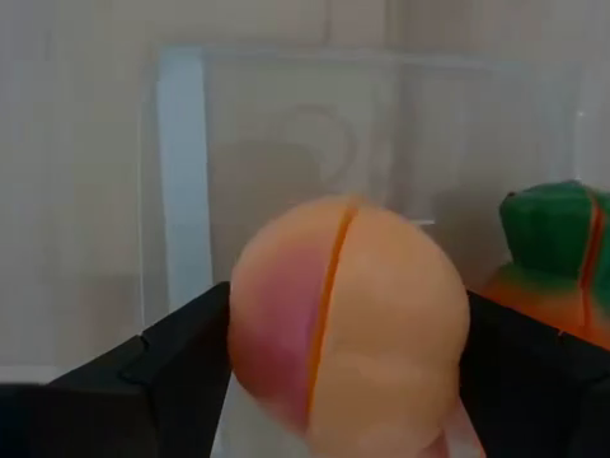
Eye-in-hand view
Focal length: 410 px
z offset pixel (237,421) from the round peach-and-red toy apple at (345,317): 4.8 centimetres
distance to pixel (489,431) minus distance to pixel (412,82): -3.6 centimetres
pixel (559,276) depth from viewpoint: 9.2 centimetres
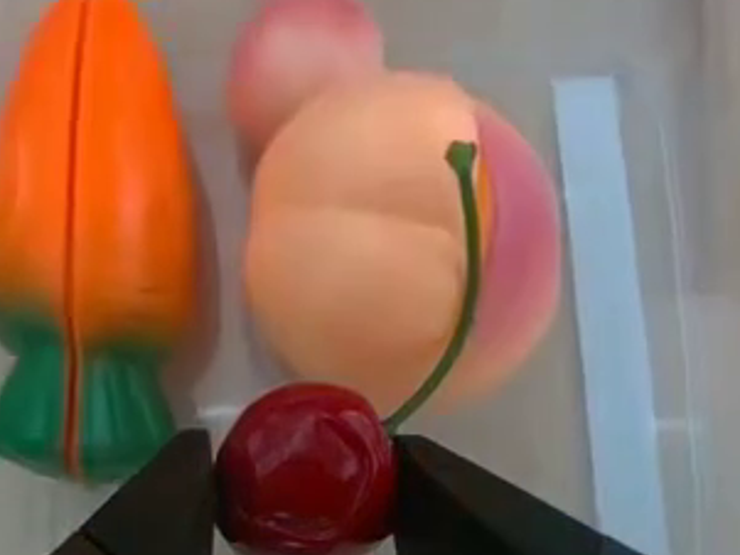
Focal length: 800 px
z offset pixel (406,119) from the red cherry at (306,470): 2.4 centimetres
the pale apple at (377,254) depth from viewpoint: 12.2 centimetres
